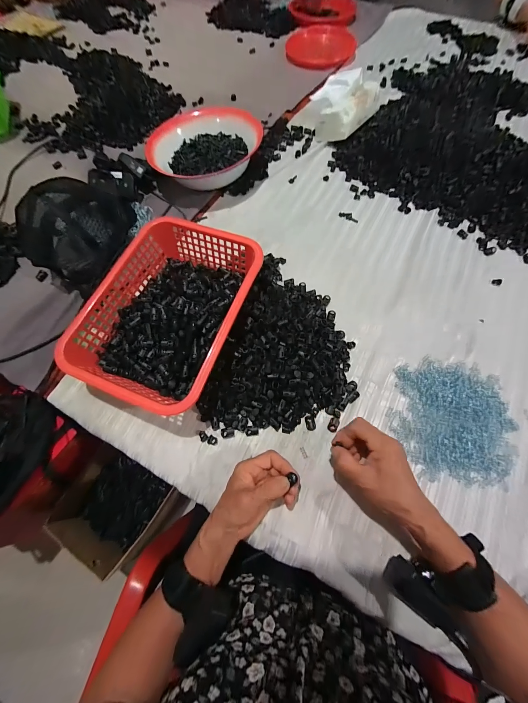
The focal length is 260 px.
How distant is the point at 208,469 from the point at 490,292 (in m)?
0.582

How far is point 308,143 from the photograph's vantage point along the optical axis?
25.91 inches

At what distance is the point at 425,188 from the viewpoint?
1.849 ft

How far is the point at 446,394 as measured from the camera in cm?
39.6

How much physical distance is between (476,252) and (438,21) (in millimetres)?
1068

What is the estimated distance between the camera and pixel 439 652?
30.1 centimetres

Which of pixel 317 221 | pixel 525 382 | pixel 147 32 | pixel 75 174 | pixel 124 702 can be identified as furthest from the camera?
pixel 147 32

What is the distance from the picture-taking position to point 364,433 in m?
0.312

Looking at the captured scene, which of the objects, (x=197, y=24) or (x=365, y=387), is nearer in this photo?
(x=365, y=387)

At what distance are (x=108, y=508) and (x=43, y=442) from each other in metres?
0.271

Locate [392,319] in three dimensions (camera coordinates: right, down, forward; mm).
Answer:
(226, -57, 461)

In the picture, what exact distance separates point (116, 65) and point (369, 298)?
910mm

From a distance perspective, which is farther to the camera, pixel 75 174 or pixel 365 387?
pixel 75 174

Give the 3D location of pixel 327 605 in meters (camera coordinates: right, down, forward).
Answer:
(0.074, 0.296, 0.304)

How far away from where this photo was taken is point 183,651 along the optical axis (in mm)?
264

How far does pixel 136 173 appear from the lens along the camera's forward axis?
0.560 m

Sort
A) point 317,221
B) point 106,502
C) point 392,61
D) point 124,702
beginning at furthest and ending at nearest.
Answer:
point 392,61 → point 106,502 → point 317,221 → point 124,702

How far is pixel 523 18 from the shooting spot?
80.9 centimetres

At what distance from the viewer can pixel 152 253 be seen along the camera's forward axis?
466mm

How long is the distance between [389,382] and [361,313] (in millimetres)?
132

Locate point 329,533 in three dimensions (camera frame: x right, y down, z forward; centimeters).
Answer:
(8.5, 23.6, 33.6)

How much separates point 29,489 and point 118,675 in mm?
446

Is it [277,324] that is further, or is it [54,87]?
[54,87]
